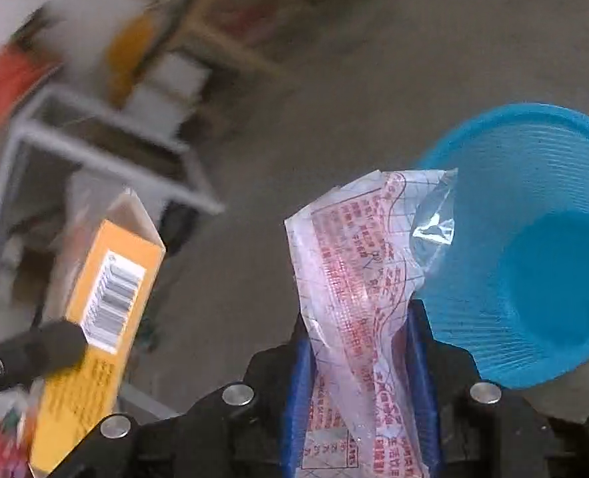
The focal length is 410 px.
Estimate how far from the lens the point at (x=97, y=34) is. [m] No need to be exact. 1.9 m
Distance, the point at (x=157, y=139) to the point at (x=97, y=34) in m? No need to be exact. 0.9 m
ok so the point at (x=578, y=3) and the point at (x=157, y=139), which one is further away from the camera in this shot the point at (x=157, y=139)
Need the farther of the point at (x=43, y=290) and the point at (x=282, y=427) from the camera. the point at (x=43, y=290)
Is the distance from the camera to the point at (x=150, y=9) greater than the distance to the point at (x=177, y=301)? yes
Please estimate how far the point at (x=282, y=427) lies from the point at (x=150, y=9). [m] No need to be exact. 2.3 m
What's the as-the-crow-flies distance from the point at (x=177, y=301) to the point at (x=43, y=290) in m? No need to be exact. 1.0 m
